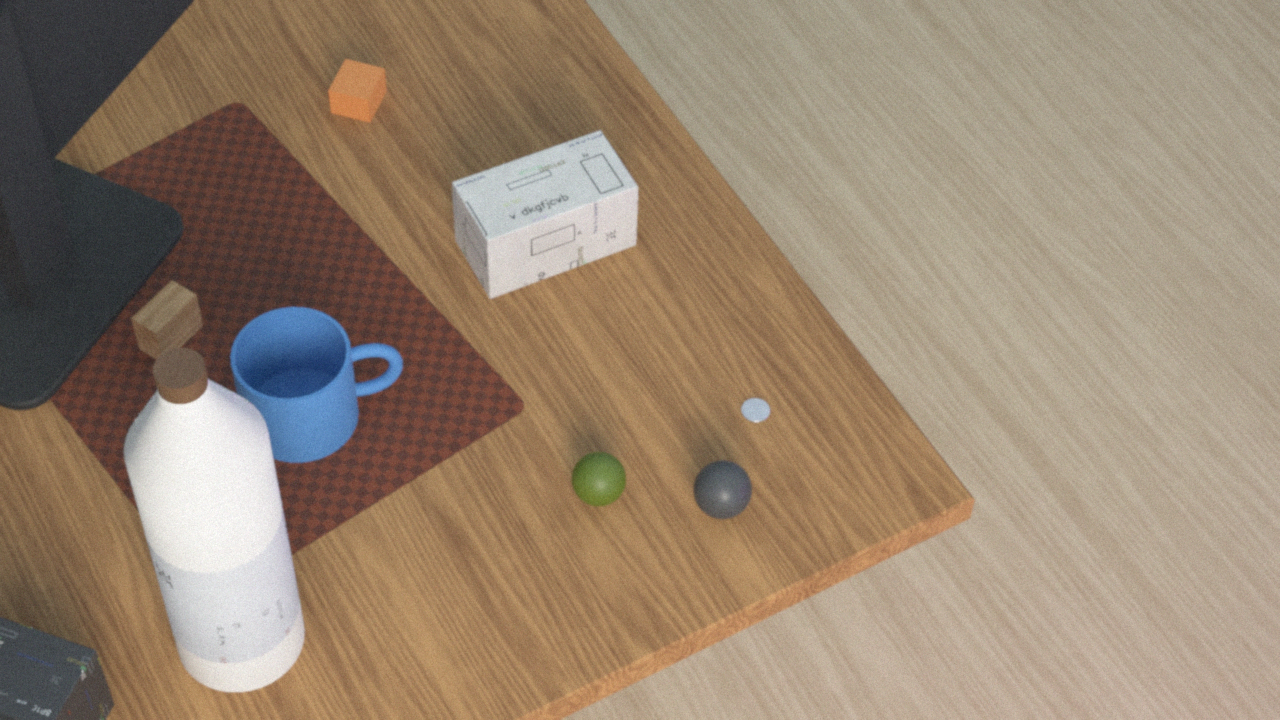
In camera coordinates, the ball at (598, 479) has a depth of 160 cm.
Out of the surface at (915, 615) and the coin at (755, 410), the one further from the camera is the surface at (915, 615).
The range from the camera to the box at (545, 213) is 170 cm.
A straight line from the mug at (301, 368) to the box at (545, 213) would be 22 cm long.
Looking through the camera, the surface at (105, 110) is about 185 cm away.
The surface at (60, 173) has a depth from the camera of 180 cm.
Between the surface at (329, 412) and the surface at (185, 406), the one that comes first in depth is the surface at (185, 406).
